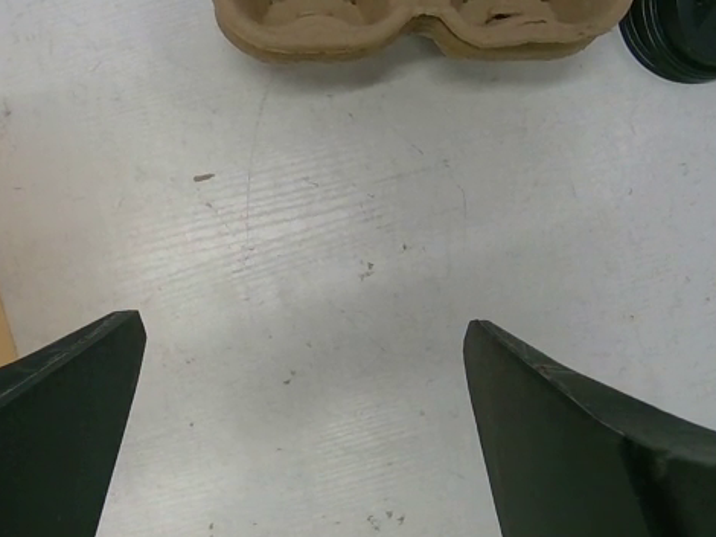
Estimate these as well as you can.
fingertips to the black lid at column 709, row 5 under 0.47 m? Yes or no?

Yes.

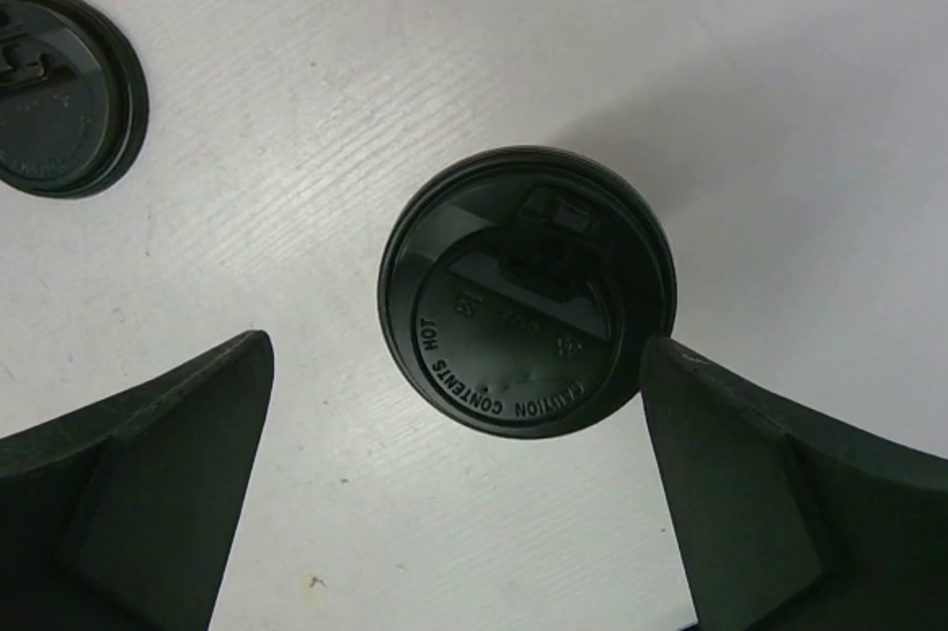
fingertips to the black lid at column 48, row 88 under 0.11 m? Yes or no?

No.

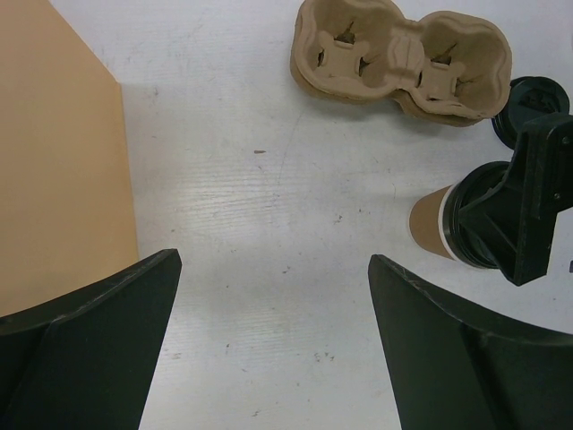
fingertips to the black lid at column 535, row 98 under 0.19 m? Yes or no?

No.

